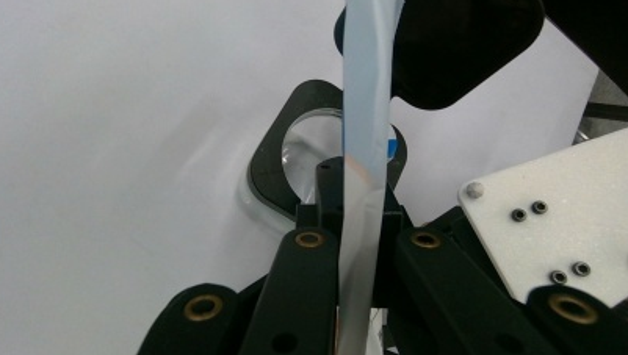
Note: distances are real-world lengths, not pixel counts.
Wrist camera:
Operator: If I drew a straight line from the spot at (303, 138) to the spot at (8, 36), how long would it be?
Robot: 20.0 cm.
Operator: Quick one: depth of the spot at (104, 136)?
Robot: 21.9 cm.
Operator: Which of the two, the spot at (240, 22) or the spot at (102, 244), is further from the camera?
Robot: The spot at (240, 22).
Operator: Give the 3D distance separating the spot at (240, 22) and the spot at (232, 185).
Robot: 13.0 cm.
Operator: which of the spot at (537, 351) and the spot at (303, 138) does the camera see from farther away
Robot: The spot at (303, 138).
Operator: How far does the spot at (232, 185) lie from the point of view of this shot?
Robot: 23.9 cm.
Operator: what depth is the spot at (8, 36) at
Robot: 21.4 cm.
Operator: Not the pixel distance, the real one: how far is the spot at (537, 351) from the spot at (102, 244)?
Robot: 22.7 cm.
